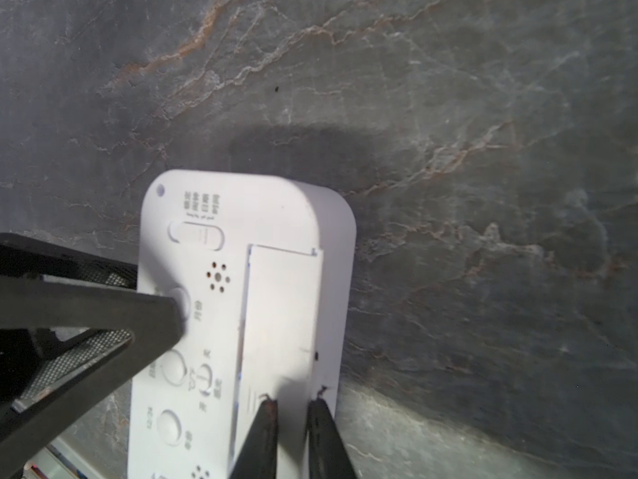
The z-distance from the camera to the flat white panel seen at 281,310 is 3.6 inches.
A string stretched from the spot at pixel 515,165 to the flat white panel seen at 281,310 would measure 3.6 inches.
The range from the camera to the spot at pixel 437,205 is 4.8 inches.
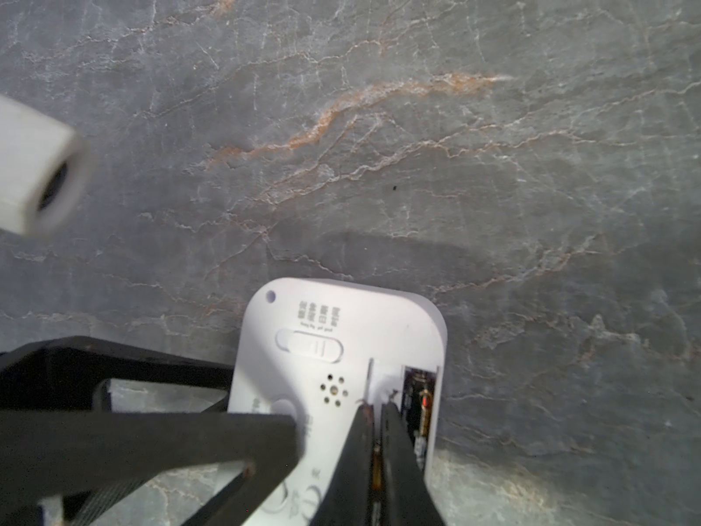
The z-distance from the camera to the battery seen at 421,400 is 3.5 inches.
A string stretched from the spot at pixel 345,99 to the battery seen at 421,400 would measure 5.7 inches.
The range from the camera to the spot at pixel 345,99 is 6.3 inches.
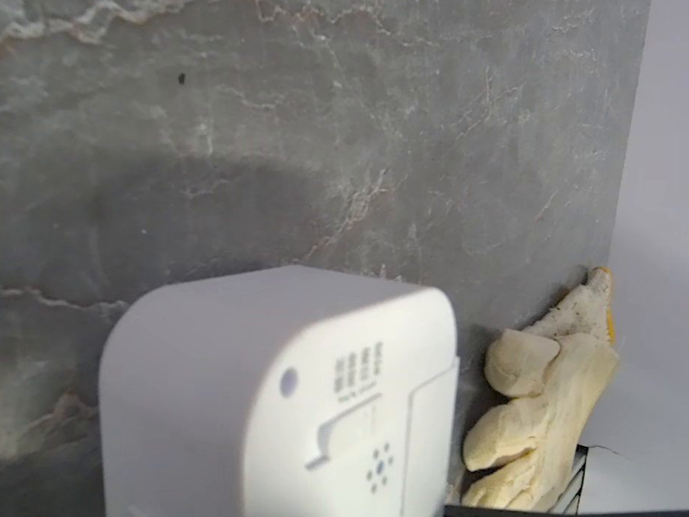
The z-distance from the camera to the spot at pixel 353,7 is 6.4 inches.
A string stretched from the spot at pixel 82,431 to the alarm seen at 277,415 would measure 2.0 inches.
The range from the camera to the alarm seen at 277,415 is 2.8 inches.
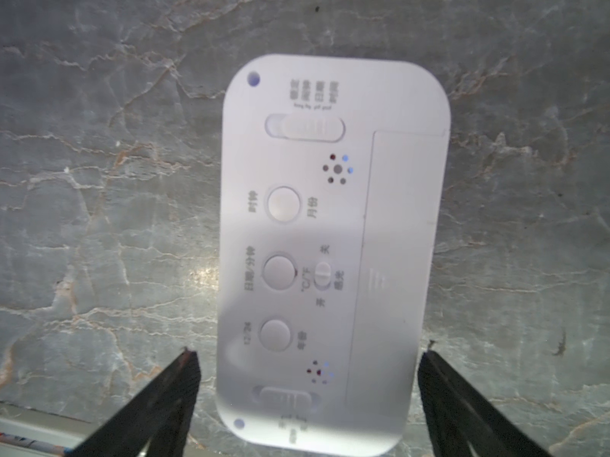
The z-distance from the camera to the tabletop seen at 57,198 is 5.7 inches.
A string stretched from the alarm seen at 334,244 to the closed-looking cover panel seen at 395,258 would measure 0.9 inches.
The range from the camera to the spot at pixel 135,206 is 5.6 inches.
